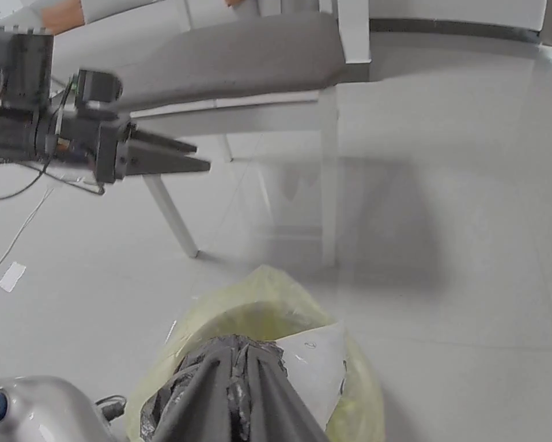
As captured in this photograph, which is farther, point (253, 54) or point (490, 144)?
point (490, 144)

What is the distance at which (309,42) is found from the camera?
38.9 centimetres

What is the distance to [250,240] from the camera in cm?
74.0

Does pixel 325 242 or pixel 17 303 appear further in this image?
pixel 17 303

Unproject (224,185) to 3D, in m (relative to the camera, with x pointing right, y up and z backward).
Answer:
(-0.155, 0.108, -0.888)

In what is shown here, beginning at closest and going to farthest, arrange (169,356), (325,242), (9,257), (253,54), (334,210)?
(169,356) < (253,54) < (334,210) < (325,242) < (9,257)

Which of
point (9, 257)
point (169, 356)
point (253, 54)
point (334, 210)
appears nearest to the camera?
point (169, 356)

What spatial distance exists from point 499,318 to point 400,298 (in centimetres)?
21.1

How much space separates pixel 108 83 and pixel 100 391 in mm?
613

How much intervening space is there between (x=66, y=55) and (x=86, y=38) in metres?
0.185

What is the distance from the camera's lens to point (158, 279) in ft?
2.285

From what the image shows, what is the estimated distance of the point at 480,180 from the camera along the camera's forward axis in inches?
29.98

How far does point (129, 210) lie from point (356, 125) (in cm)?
81.0

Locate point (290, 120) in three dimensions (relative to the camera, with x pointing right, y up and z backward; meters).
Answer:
(0.021, 0.138, -0.400)

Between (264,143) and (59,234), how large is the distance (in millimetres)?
768

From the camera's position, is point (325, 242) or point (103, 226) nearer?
point (325, 242)

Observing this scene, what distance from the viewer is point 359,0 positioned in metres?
0.938

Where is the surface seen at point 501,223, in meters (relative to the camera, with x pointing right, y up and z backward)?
(0.564, -0.014, -0.663)

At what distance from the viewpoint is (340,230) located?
722 millimetres

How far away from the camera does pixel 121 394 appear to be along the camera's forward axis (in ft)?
1.694

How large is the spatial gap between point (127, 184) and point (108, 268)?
361mm

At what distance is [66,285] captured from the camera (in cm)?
70.6

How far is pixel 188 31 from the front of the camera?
1.894ft
